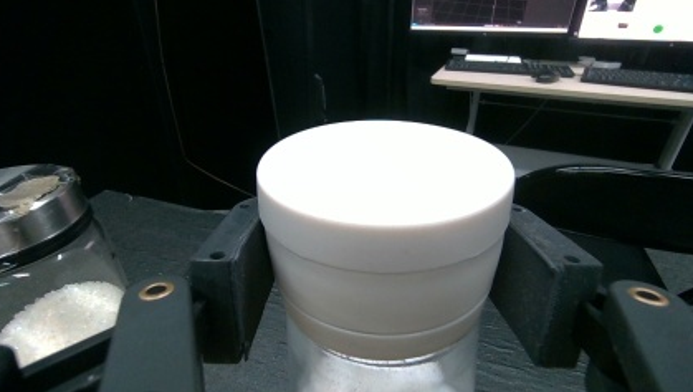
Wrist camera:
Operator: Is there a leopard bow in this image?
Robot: No
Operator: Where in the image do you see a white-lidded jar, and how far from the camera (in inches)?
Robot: column 384, row 245, 2.5 in
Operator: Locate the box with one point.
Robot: No box in view
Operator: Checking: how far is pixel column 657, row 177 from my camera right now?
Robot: 22.9 in
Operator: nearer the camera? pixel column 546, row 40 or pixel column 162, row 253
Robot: Pixel column 162, row 253
